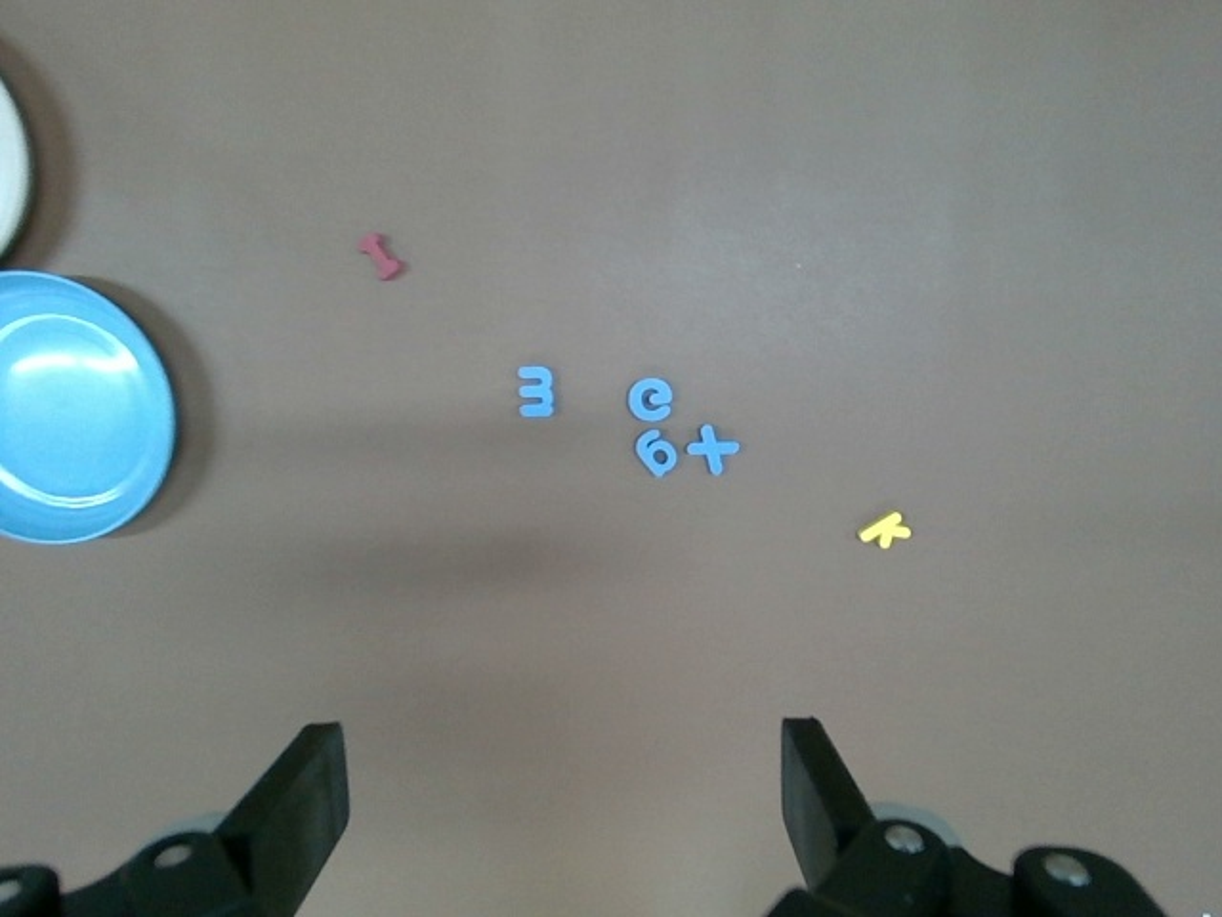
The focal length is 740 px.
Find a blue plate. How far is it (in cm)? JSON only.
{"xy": [86, 400], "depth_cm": 54.3}
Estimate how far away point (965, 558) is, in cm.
58.2
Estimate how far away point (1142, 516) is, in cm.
57.4
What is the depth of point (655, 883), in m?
0.630
